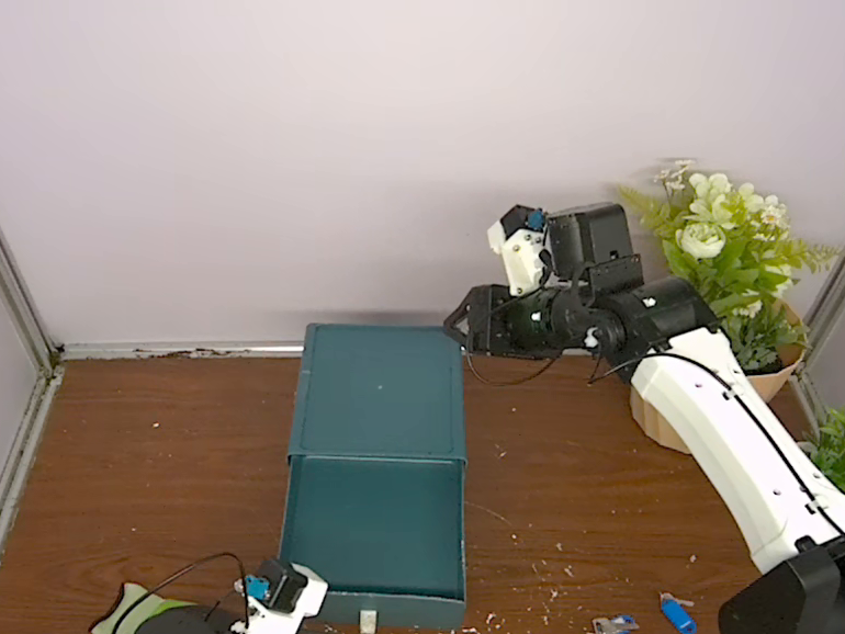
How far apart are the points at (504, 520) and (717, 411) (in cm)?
49.0
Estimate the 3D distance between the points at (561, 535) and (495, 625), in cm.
15.8
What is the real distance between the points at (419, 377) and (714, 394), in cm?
37.4
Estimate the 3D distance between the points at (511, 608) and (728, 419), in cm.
45.7
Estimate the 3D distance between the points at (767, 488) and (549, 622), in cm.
45.1
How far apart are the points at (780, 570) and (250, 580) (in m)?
0.357
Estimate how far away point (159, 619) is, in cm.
52.3
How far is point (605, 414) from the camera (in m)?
1.154
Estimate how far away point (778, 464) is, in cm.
55.0
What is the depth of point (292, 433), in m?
0.852
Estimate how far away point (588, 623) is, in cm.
94.4
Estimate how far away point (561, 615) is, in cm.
95.5
